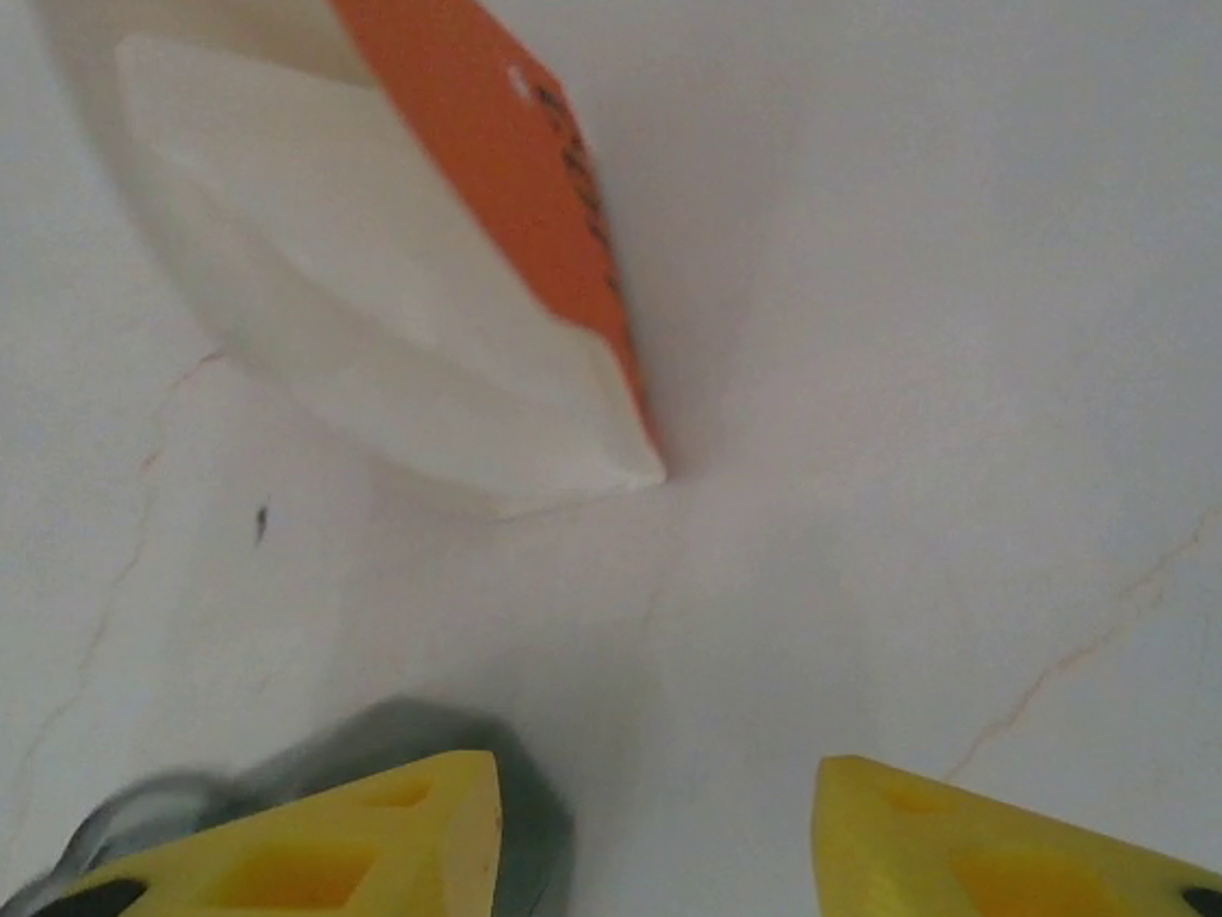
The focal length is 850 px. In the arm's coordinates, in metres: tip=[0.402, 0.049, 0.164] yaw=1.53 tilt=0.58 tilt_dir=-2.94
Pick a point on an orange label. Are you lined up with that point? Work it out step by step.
Orange label: at (492, 117)
Going straight down, the gripper lands at: (734, 658)
Gap right in the image ≈ -0.046 m
Gap up in the image ≈ 0.119 m
Image right, in the arm's axes = (cos(yaw), sin(yaw)) = (cos(1.53), sin(1.53)) = (0.041, 0.999)
Image up, in the arm's axes = (-sin(yaw), cos(yaw)) = (-0.999, 0.041)
Move = gap right * image right + gap up * image up = -0.046 * (0.041, 0.999) + 0.119 * (-0.999, 0.041) = (-0.121, -0.041) m
Target = tip + move = (0.402, 0.049) + (-0.121, -0.041) = (0.281, 0.008) m
Distance to move = sqrt((-0.121)^2 + (-0.041)^2) = 0.128 m
Lined up (within 0.02 m)? 0.128 >= 0.02, so no
